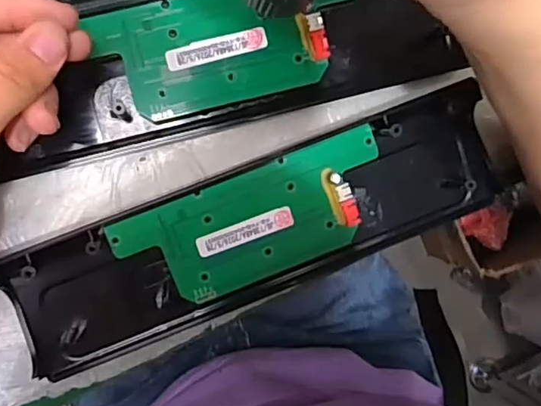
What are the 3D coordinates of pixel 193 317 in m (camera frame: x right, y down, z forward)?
(-0.040, 0.059, 0.275)

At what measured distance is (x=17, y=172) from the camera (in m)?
0.26

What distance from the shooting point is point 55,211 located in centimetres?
25.9

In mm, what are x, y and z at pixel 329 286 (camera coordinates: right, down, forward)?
(47, 68, 444)

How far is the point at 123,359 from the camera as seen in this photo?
0.27 m

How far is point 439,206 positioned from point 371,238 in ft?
0.13

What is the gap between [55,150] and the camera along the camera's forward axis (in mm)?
265

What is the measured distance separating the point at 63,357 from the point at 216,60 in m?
0.16

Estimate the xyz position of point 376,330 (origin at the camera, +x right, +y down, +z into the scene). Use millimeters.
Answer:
(87, 106, 454)

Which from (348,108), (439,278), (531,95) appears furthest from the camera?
(439,278)

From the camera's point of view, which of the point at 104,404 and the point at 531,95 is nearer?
the point at 531,95

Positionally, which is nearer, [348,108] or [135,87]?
[135,87]

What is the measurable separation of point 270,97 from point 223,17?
0.04 metres

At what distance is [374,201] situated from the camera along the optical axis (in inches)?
11.31

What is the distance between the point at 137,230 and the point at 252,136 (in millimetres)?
75

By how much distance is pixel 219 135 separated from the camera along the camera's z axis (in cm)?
27.1

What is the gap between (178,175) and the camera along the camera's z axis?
0.27 meters

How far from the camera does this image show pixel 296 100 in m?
0.28

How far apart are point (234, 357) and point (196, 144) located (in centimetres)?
22.2

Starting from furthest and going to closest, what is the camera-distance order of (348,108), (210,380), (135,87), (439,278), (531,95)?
(439,278) > (210,380) > (348,108) > (135,87) > (531,95)

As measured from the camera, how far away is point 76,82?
0.27 meters

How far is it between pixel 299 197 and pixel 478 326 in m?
1.01
